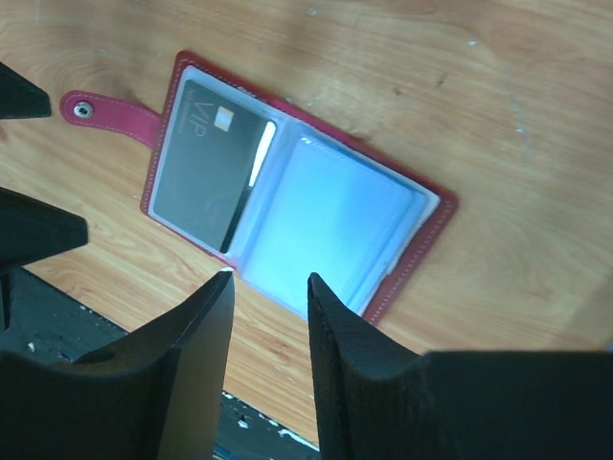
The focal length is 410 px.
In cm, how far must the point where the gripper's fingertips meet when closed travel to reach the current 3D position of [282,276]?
7.5

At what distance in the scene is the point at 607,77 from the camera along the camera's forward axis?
15.5 centimetres

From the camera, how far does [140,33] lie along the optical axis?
216 millimetres

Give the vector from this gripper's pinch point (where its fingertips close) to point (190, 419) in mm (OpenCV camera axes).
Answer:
(-9, 20, -67)

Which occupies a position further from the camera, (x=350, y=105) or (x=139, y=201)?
(x=139, y=201)

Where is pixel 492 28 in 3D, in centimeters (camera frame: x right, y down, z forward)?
(7.2, -7.8, 16.2)

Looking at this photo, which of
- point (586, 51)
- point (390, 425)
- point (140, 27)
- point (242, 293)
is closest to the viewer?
point (390, 425)

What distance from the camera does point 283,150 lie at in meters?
0.204

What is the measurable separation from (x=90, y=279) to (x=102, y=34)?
0.589 feet

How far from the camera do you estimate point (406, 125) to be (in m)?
0.186

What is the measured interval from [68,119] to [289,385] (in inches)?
8.30

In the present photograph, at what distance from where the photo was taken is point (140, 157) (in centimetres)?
24.8

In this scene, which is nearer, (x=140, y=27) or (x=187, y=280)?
(x=140, y=27)

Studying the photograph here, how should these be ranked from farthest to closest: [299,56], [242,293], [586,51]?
[242,293]
[299,56]
[586,51]

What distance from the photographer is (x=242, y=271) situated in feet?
0.772

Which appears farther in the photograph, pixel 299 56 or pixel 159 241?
pixel 159 241

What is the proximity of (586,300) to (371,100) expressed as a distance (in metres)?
0.130

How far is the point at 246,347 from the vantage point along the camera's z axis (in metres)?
0.273

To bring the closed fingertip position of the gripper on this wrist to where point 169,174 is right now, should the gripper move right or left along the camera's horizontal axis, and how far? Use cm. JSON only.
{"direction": "left", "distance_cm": 6.5}

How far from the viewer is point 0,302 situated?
1.167ft

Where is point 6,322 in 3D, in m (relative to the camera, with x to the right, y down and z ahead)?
(-0.283, 0.087, 0.369)

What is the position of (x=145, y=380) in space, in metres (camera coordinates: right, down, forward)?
(-0.022, 0.021, 0.056)

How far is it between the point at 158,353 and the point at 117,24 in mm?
213

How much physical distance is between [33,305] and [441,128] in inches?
14.34

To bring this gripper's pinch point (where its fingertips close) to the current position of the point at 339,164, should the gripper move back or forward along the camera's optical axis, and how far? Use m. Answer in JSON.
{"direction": "forward", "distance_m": 0.044}

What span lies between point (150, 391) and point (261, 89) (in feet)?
0.567

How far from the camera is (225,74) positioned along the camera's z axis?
207 mm
